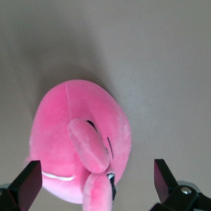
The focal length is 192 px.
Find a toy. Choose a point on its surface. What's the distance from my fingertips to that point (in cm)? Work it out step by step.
Where the fingertips would meet: at (98, 163), depth ≈ 16.4 cm
Toy: at (77, 137), depth ≈ 20.4 cm
Forward = object depth − fingertip depth = 20.4 − 16.4 = 4.0 cm
Right of the fingertips ≈ -2.4 cm
Down from the fingertips ≈ -1.3 cm
Total distance = √(forward² + right² + down²) = √(4.0² + (-2.4)² + (-1.3)²) = 4.8 cm
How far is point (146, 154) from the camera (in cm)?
36.9
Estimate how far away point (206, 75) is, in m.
0.356
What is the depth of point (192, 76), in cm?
35.6
